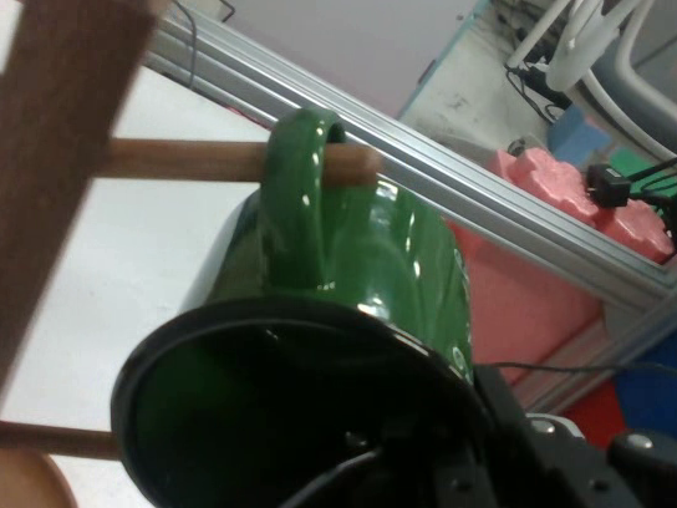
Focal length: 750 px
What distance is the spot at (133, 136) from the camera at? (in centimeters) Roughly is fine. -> 65
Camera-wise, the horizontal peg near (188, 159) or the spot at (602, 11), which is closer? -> horizontal peg near (188, 159)
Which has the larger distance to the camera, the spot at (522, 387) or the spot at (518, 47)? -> spot at (518, 47)
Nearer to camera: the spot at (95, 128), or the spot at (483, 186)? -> spot at (95, 128)
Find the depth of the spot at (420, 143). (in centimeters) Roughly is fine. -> 103
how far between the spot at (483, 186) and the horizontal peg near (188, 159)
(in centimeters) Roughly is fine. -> 91
